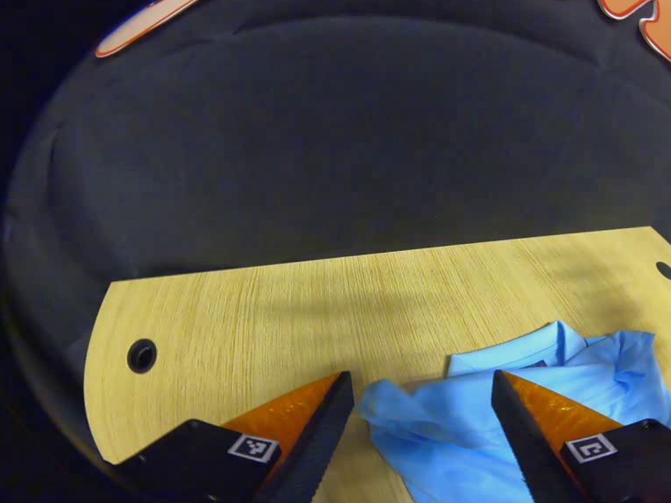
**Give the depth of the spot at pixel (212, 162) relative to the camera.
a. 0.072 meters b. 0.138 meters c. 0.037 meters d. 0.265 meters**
d

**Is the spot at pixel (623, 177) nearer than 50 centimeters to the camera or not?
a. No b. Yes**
b

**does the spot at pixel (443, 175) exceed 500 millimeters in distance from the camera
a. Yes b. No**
b

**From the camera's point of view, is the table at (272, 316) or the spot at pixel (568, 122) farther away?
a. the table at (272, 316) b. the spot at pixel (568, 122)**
a

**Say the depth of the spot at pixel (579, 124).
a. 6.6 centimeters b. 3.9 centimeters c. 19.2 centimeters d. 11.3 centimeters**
c

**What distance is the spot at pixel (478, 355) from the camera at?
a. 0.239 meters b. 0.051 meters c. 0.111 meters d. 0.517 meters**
a

